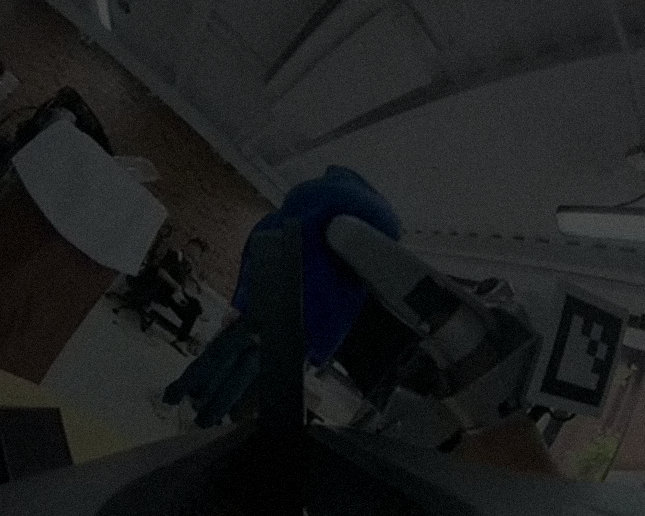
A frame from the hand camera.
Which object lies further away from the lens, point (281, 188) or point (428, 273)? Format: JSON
{"answer": "point (281, 188)"}

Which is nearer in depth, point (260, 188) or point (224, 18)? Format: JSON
{"answer": "point (224, 18)"}

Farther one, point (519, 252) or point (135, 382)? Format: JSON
{"answer": "point (519, 252)"}

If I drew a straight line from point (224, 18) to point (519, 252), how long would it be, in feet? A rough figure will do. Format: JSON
{"answer_ft": 12}

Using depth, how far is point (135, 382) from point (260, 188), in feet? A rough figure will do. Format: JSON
{"answer_ft": 11}

